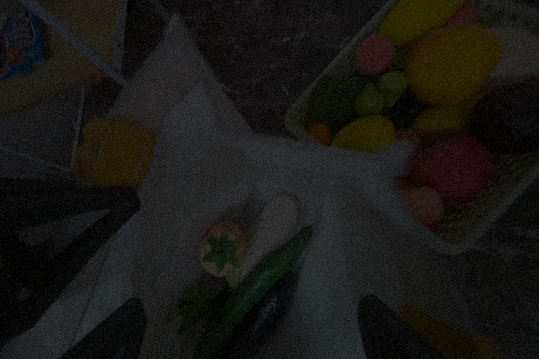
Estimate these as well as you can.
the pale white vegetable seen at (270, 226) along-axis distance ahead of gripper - 15.0 cm
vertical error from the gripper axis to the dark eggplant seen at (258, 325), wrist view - down 16.5 cm
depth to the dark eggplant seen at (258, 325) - 25.4 cm
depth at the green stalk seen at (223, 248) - 23.6 cm
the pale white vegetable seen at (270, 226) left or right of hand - right
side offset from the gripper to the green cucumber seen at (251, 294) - right 0.1 cm
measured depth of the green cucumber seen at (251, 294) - 24.9 cm
